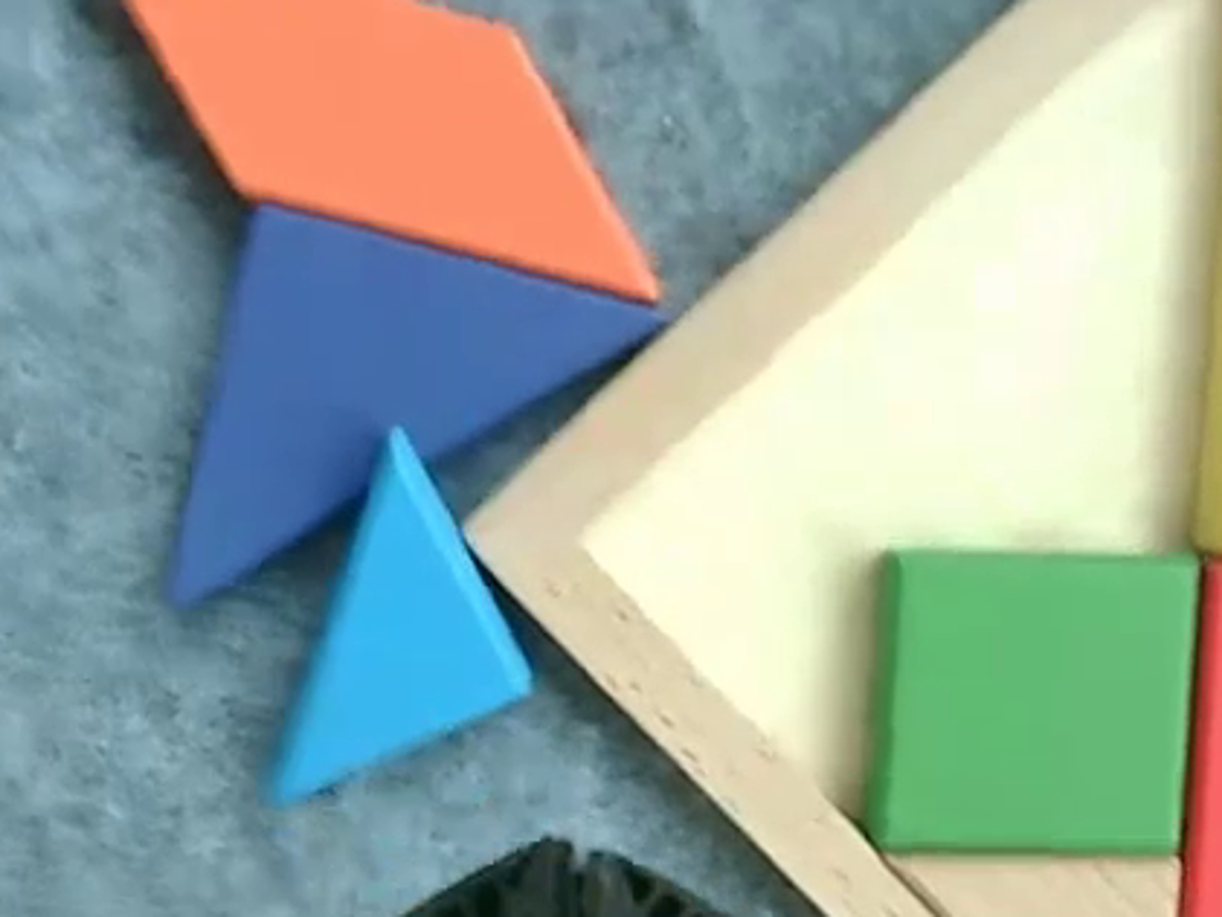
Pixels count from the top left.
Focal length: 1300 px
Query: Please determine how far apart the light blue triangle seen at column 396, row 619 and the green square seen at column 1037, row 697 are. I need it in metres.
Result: approximately 0.074 metres
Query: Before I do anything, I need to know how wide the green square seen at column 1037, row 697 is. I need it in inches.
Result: approximately 1.4 inches
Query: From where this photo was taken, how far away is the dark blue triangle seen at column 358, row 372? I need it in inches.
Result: approximately 5.8 inches
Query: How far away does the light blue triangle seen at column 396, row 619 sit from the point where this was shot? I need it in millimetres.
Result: approximately 149 millimetres
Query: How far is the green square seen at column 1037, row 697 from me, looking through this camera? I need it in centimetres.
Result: approximately 15.0 centimetres
